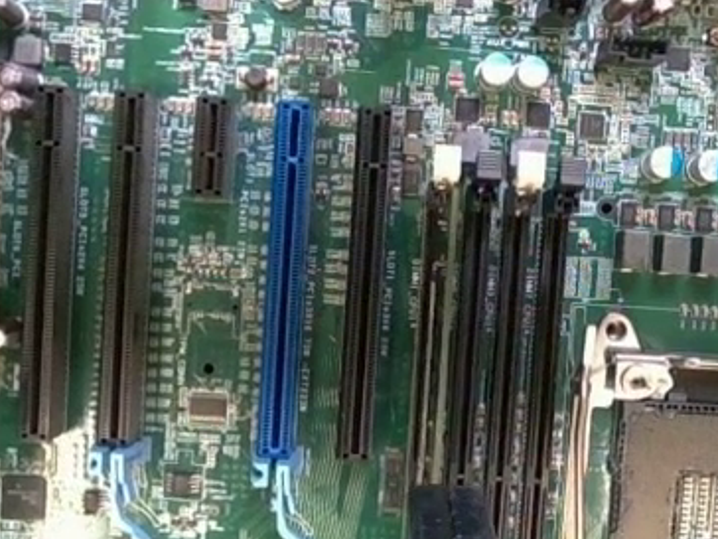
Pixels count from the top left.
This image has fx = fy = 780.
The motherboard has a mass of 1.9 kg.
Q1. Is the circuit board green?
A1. Yes, it is green.

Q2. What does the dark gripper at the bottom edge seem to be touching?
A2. The memory slot area

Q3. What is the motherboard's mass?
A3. 1.9 kg

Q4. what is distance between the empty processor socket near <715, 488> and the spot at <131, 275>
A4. 6.4 inches

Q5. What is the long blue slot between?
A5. The long blue slot is between black expansion slots on the board.

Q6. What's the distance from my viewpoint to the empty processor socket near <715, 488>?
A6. 8.0 inches

